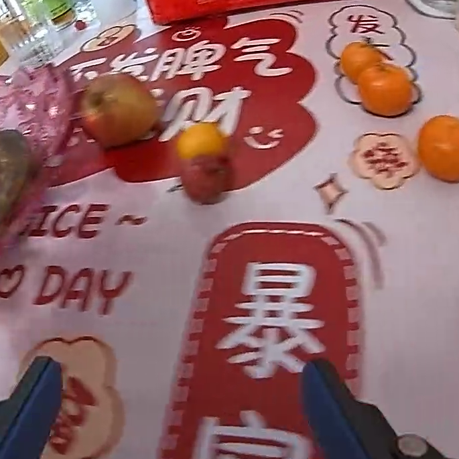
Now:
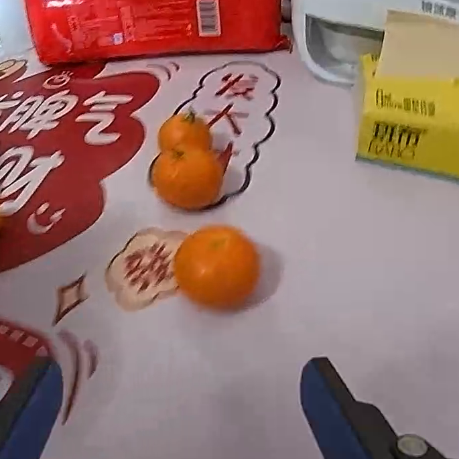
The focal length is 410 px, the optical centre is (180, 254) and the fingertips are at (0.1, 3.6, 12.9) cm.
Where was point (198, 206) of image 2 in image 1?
[400, 111]
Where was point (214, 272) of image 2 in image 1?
[454, 147]
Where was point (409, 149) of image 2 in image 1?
out of view
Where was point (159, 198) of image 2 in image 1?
[363, 109]
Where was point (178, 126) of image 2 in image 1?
[359, 52]
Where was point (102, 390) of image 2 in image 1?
[399, 255]
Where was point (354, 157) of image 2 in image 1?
out of view
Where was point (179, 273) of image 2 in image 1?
[418, 157]
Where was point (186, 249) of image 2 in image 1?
[424, 135]
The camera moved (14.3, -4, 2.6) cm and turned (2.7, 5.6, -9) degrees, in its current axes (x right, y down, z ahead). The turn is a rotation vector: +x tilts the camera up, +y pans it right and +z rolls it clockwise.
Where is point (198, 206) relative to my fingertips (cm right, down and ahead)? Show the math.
Same point in image 1: (400, 111)
Lens distortion: too large to triangulate
Estimated depth ≈ 25.9 cm
Right of the camera = (x − centre x) × depth ÷ focal length = (198 − 180) × 25.9 ÷ 410 = 1.1 cm
Down from the camera = (y − centre y) × depth ÷ focal length = (206 − 254) × 25.9 ÷ 410 = -3.0 cm
From the fingertips = (right, down, depth) − fingertips = (1.1, -3.0, 25.9) − (0.1, 3.6, 12.9) = (1.0, -6.6, 13.0) cm
Between the fingers? no
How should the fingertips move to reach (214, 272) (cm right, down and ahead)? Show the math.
Same point in image 1: (454, 147)
Lens distortion: too large to triangulate
Estimated depth ≈ 20.0 cm
Right of the camera = (x − centre x) × depth ÷ focal length = (214 − 180) × 20.0 ÷ 410 = 1.7 cm
Down from the camera = (y − centre y) × depth ÷ focal length = (272 − 254) × 20.0 ÷ 410 = 0.9 cm
From the fingertips = (right, down, depth) − fingertips = (1.7, 0.9, 20.0) − (0.1, 3.6, 12.9) = (1.6, -2.7, 7.1) cm
Between the fingers? no
